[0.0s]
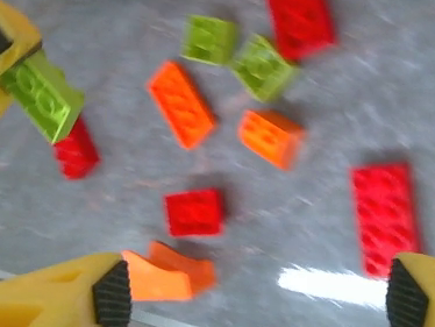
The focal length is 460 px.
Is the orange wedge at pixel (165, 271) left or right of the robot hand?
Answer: left
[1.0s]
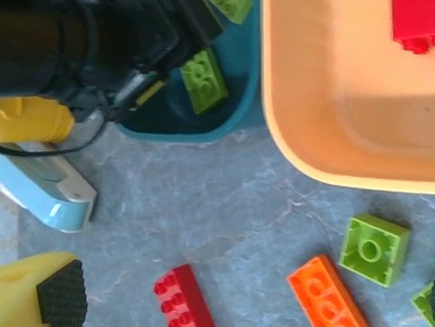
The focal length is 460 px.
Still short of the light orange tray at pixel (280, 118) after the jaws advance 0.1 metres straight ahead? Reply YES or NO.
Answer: YES
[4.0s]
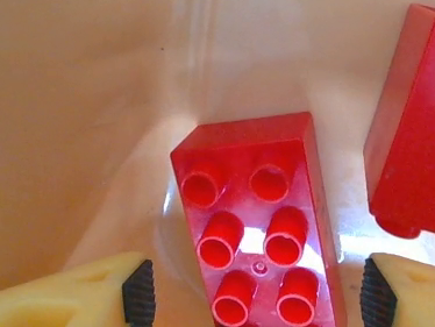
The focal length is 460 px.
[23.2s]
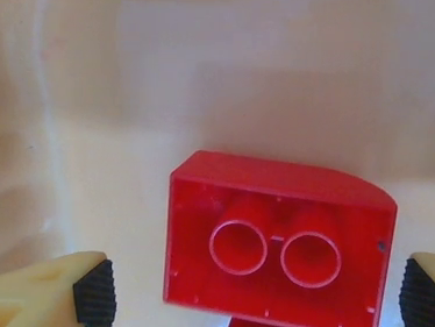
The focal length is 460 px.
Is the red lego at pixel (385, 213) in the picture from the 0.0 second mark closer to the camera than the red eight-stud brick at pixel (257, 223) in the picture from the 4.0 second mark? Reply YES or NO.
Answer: NO
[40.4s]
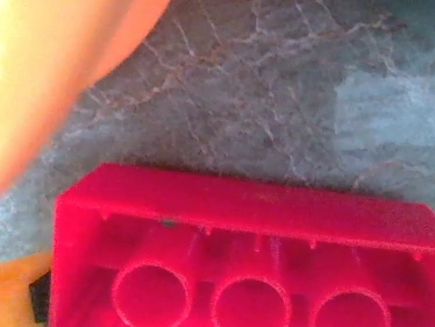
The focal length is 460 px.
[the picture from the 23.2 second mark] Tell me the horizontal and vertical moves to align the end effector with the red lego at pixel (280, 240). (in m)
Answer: 0.005 metres right / 0.004 metres up
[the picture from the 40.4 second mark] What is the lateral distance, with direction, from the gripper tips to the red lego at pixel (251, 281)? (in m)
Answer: 0.001 metres left
